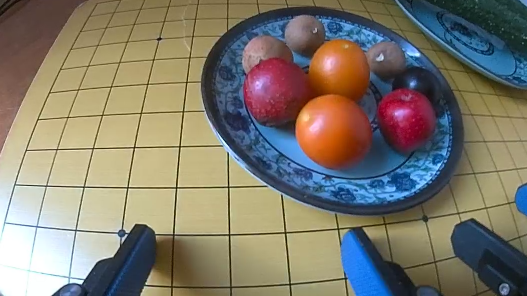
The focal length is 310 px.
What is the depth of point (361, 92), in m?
0.142
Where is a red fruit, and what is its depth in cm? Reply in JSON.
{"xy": [405, 114], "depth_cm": 12.6}
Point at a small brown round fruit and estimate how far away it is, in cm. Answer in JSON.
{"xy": [264, 46], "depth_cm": 14.9}
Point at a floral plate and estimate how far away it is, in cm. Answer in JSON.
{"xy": [389, 182], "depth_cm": 13.2}
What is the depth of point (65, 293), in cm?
6.6
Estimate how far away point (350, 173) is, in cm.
13.6
